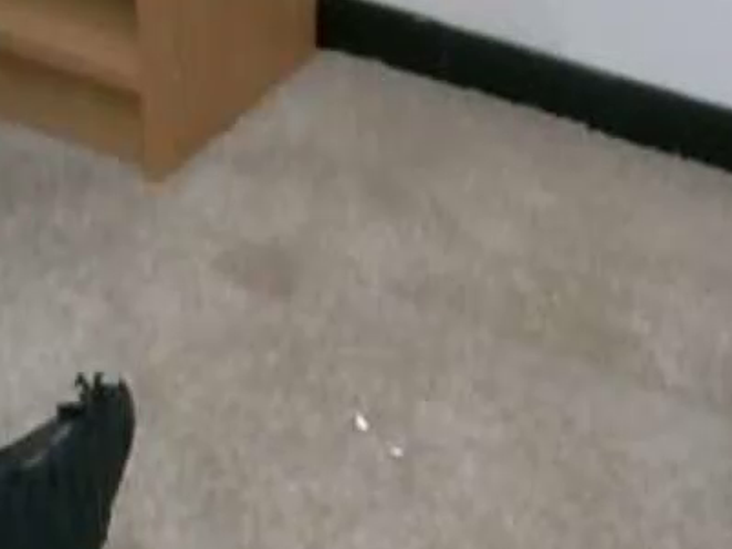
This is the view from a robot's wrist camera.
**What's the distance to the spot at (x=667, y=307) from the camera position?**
It's 70.1 cm away.

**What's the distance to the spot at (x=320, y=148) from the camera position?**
It's 84.2 cm away.

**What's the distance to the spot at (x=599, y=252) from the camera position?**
It's 75.2 cm away.

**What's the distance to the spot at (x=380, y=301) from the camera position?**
It's 67.1 cm away.

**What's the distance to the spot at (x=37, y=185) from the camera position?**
It's 74.7 cm away.

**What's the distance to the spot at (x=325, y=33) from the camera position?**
It's 101.3 cm away.

